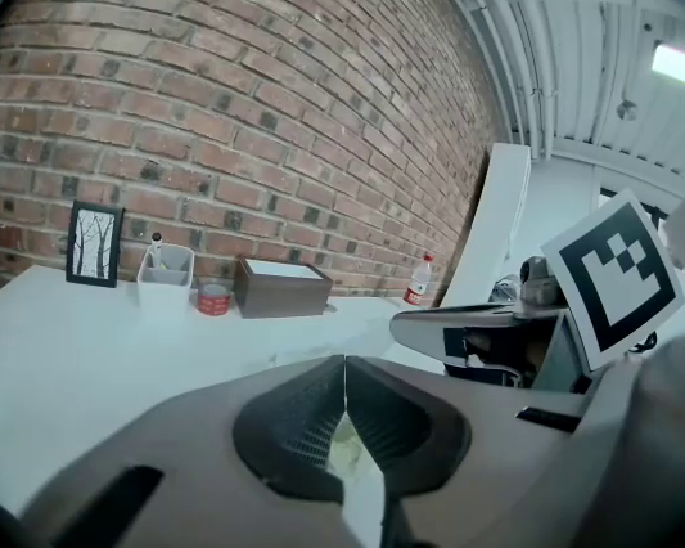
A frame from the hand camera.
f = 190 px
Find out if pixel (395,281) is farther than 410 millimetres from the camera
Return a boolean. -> True
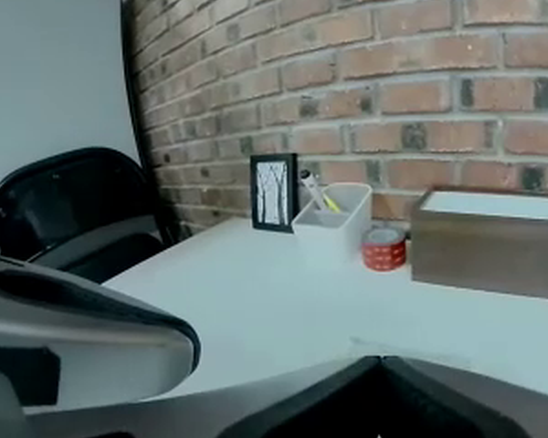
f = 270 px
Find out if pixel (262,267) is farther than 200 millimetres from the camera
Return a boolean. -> True
